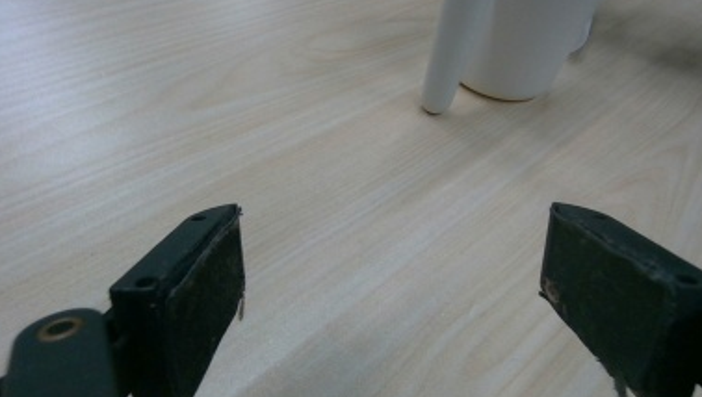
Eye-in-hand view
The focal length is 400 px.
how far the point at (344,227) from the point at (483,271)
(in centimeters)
That's roughly 6.1 cm.
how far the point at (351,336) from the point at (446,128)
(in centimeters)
That's roughly 13.2 cm.
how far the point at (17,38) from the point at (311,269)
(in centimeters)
That's roughly 22.2 cm.
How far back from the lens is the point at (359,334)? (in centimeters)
Maybe 14.4 cm.
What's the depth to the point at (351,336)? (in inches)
Its depth is about 5.6 in.
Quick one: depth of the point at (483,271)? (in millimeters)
166 mm or so.
